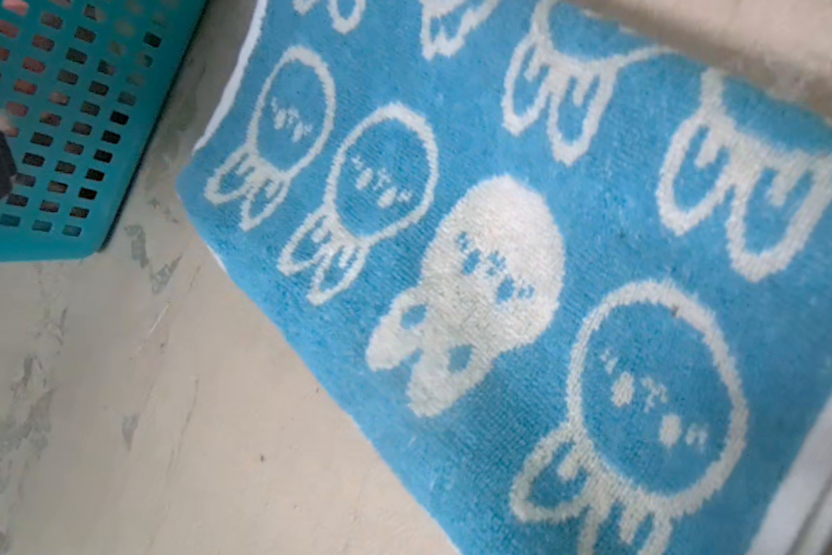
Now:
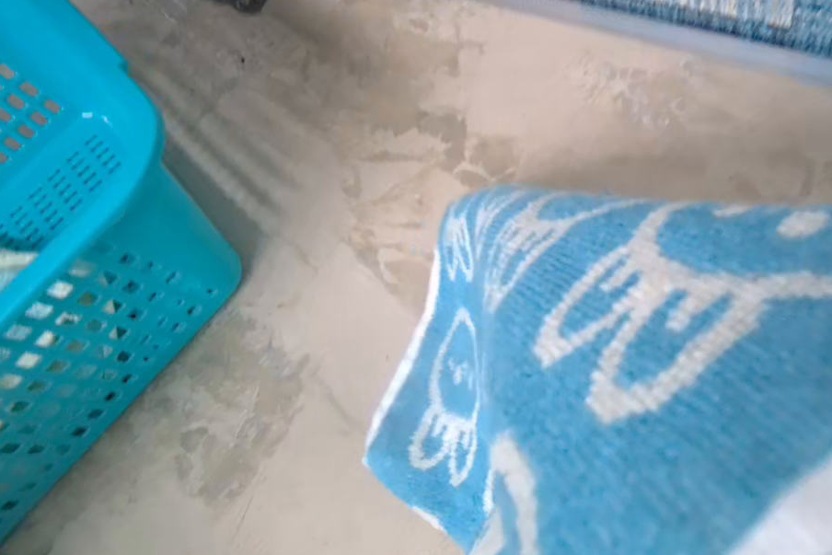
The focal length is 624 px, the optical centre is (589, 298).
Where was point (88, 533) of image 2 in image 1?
[228, 38]
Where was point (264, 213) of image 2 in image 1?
out of view
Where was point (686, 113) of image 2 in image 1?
out of view
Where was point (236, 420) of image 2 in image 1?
out of view
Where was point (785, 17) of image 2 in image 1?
out of view
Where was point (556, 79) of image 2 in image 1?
out of view
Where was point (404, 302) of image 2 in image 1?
out of view
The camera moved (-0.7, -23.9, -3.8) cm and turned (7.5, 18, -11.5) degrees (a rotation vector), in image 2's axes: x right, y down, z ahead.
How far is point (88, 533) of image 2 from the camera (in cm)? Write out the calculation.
Match in image 1: (228, 38)
Lens distortion: small, but non-square pixels can throw off triangulation
Estimated depth ≈ 30.5 cm
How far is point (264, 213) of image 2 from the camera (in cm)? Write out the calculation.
Match in image 1: out of view, so can't triangulate
Estimated depth ≈ 35.6 cm
